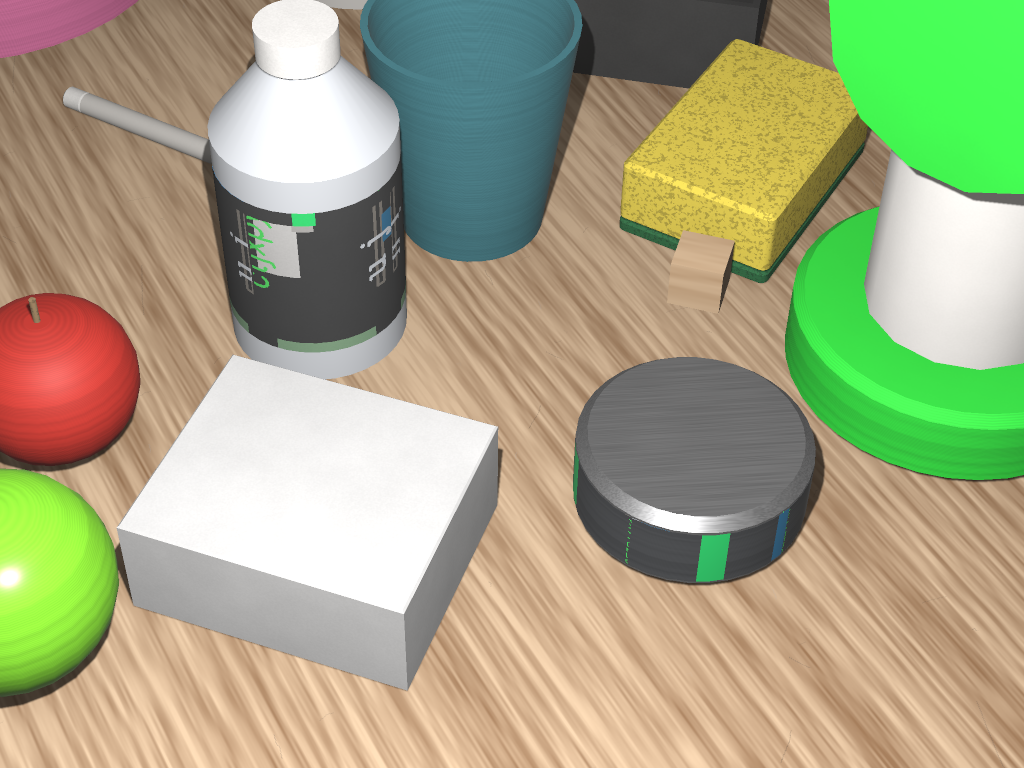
Determine whether the sponge @ (x=744, y=157) is positioned at a distance of less than 0.39 m from the camera. Yes or no?
No.
So how far away from us is the cup @ (x=474, y=128) in this picture? A rough figure will do.
0.70 m.
How far off is the can @ (x=692, y=469) from whoever took this picture? A rough figure will do.
0.63 m.
I want to know how far the can @ (x=692, y=469) is from the cup @ (x=474, y=128). A rough figure will do.
0.16 m.
What's nearer the camera in this picture, the surface at (x=849, y=652) or the surface at (x=48, y=248)?
The surface at (x=849, y=652).
How far away does the surface at (x=214, y=227) sit from the point where this was shot? A rough figure will do.
0.77 m.
how far between the surface at (x=519, y=225) and the sponge @ (x=744, y=157)
A rough figure will do.
0.10 m.
